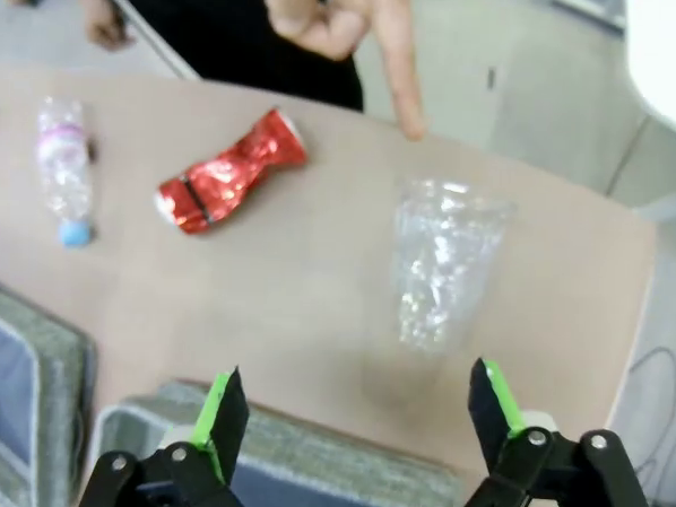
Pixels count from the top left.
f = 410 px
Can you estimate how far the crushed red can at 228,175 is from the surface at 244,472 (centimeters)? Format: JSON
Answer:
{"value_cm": 24}
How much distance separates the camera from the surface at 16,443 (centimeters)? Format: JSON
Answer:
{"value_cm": 34}
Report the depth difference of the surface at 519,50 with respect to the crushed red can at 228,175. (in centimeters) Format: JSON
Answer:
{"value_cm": 97}
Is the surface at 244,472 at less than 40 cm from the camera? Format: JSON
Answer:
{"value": true}
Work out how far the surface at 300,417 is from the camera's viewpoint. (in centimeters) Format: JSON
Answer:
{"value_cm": 32}
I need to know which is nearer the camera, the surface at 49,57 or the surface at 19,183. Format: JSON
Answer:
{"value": "surface at 19,183"}
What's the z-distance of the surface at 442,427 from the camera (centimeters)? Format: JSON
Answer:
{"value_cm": 30}
